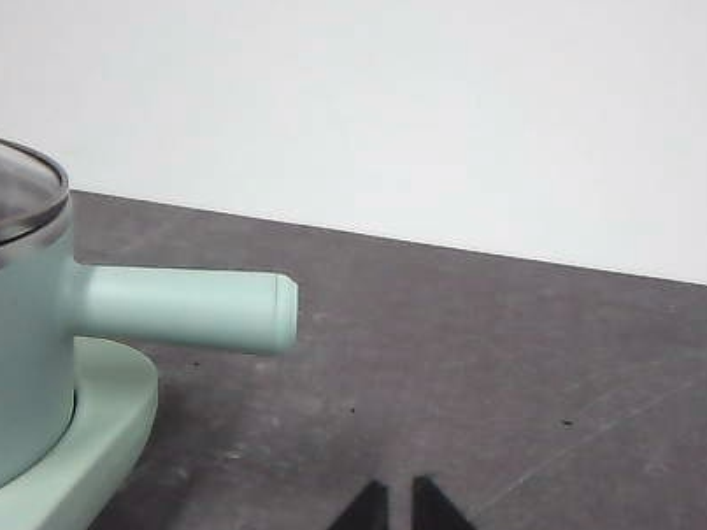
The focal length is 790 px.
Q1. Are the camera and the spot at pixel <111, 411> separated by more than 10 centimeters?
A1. Yes.

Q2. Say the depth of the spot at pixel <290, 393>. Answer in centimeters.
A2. 46.5 centimeters.

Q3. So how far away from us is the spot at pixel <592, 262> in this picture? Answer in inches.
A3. 28.6 inches.

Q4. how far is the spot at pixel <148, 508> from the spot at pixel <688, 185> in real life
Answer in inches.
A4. 21.2 inches.

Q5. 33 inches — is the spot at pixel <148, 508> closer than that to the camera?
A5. Yes.

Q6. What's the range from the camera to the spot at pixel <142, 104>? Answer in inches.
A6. 30.0 inches.

